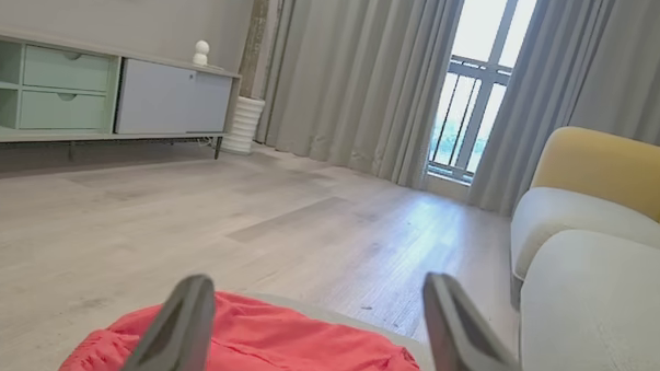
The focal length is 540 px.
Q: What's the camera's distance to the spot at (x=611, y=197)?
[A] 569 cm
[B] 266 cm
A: B
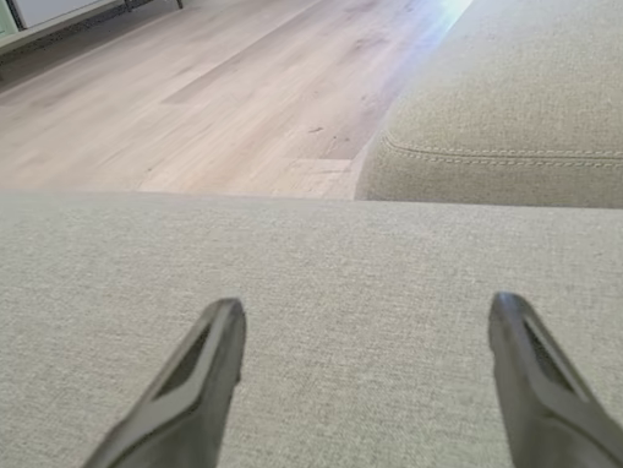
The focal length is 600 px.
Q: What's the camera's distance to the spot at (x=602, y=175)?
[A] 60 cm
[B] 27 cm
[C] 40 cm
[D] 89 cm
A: C
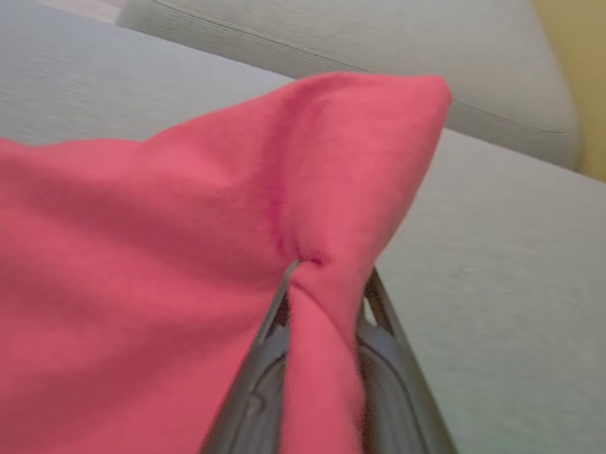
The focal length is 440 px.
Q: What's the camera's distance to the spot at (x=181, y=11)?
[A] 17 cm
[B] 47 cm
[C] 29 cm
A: B
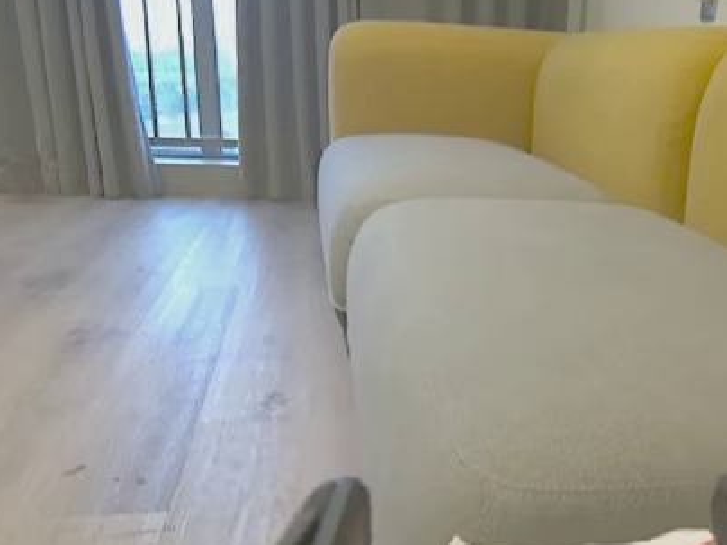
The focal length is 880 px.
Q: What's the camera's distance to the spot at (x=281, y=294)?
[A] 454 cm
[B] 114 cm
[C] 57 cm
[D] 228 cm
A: D
